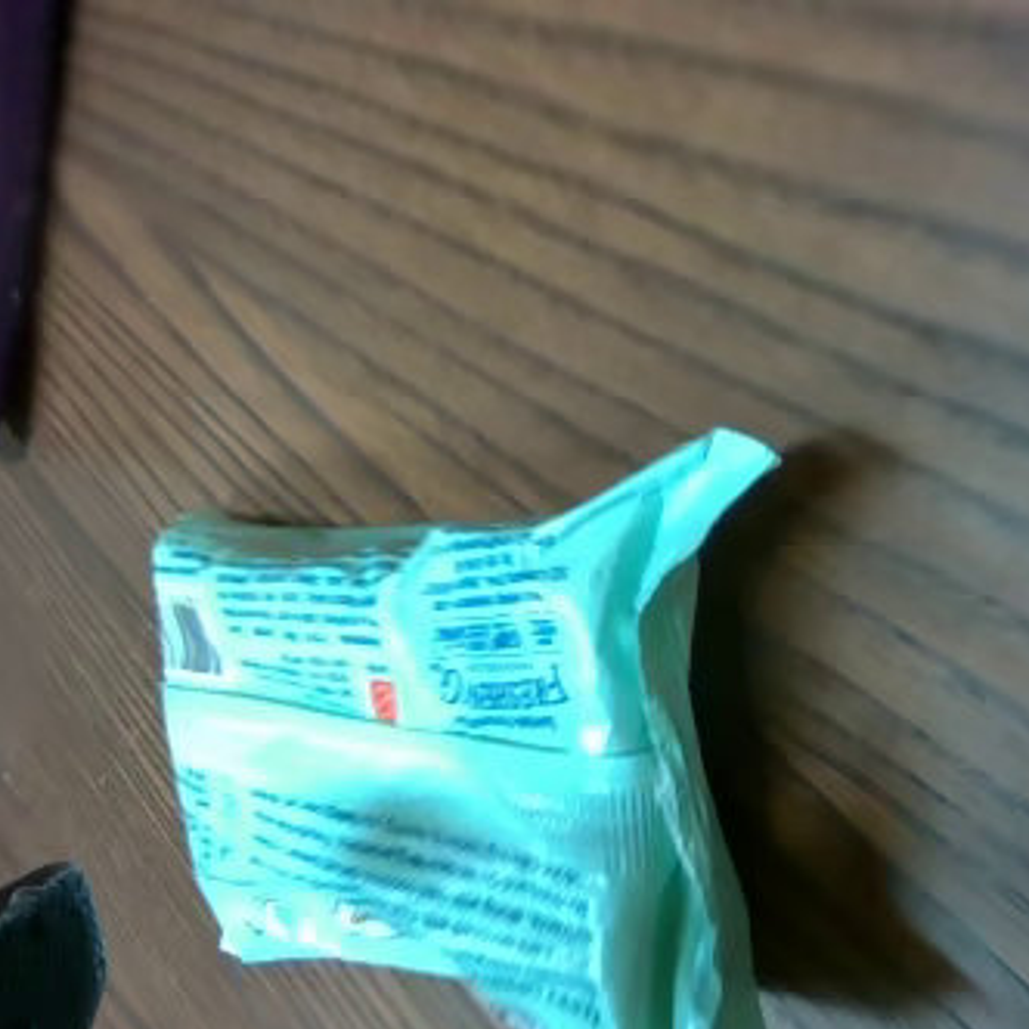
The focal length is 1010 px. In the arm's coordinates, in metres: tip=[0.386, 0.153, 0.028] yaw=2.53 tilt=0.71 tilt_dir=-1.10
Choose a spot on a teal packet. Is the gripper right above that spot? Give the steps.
Teal packet: at (454, 825)
Spot straight below the gripper: (652, 876)
Gap right in the picture: about -0.026 m
Gap up in the picture: about -0.001 m
Picture right, in the arm's axes = (cos(yaw), sin(yaw)) = (cos(2.53), sin(2.53)) = (-0.819, 0.574)
Picture up, in the arm's axes = (-sin(yaw), cos(yaw)) = (-0.574, -0.819)
Move = gap right * picture right + gap up * picture up = -0.026 * (-0.819, 0.574) + (-0.001) * (-0.574, -0.819) = (0.022, -0.014) m
Goal = tip + move = (0.386, 0.153) + (0.022, -0.014) = (0.408, 0.139) m
Distance to move = sqrt(0.022^2 + (-0.014)^2) = 0.026 m
Lined up (within 0.02 m)? 0.026 >= 0.02, so no
